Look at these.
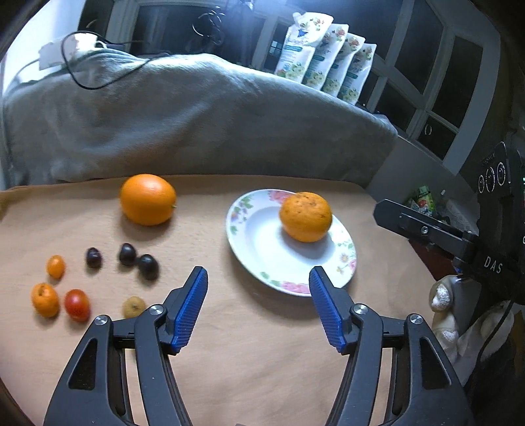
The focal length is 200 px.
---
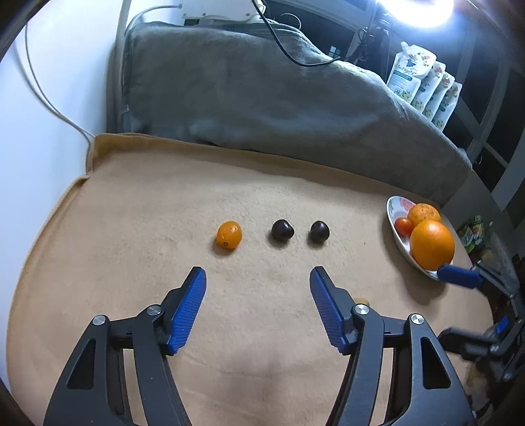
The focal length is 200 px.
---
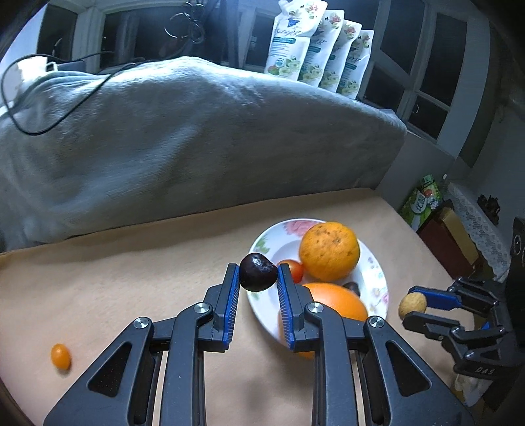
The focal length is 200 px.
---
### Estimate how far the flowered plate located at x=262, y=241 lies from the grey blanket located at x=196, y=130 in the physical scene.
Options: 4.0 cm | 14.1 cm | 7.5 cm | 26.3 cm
14.1 cm

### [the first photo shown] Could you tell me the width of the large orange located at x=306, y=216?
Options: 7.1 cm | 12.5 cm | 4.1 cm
7.1 cm

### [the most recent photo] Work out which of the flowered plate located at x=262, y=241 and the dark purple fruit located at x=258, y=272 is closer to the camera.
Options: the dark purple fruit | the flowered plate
the dark purple fruit

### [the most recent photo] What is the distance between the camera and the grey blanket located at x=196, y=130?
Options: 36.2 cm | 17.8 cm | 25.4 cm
17.8 cm

